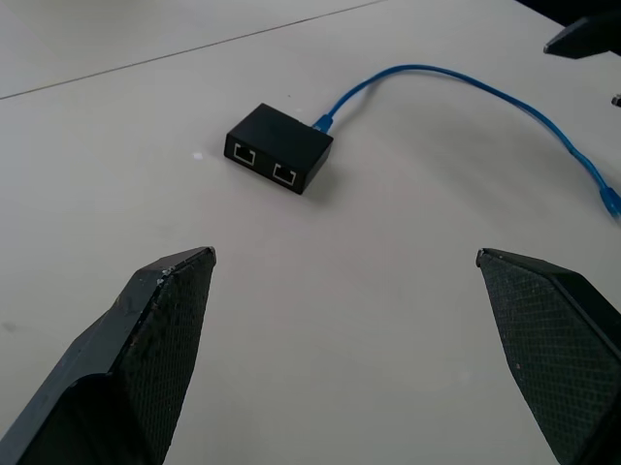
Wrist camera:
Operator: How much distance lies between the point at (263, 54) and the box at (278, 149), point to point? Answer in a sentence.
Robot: The distance separating the point at (263, 54) and the box at (278, 149) is roughly 128 millimeters.
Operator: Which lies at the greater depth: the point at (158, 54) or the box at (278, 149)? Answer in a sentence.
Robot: Checking the point at (158, 54) against the box at (278, 149), the farther from the camera turns out to be the point at (158, 54).
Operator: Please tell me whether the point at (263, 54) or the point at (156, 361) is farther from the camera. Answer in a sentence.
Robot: Given the point at (263, 54) and the point at (156, 361), the farther one from the lens is the point at (263, 54).
